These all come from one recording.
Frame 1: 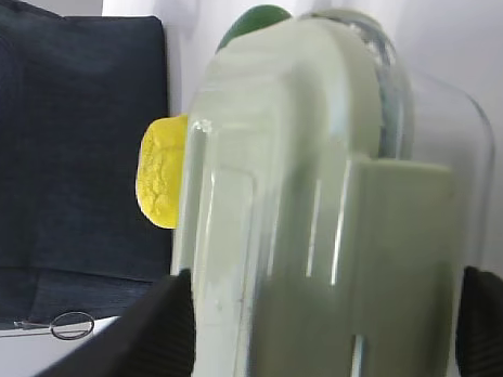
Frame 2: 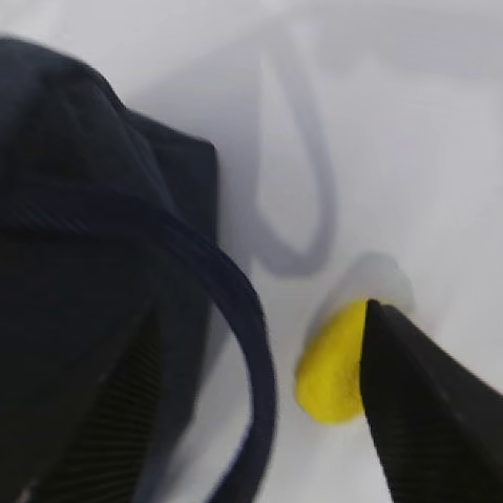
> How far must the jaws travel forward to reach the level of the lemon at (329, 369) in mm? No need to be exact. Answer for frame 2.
about 122mm
